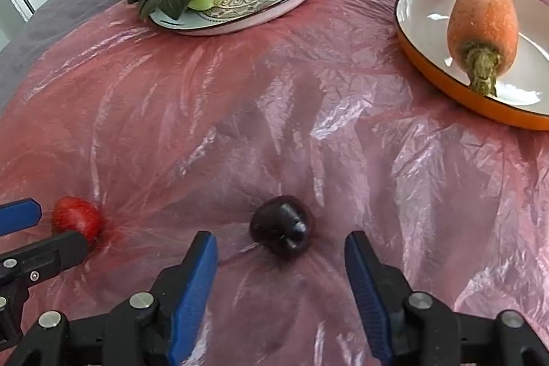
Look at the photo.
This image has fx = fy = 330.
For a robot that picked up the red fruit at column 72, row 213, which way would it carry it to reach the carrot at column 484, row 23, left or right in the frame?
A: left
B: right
B
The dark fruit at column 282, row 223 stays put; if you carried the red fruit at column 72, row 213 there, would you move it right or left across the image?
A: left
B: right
B
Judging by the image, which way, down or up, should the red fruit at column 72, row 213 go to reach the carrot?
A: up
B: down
A
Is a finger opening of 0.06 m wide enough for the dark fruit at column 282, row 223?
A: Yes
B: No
A
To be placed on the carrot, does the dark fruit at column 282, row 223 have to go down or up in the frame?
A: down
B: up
B
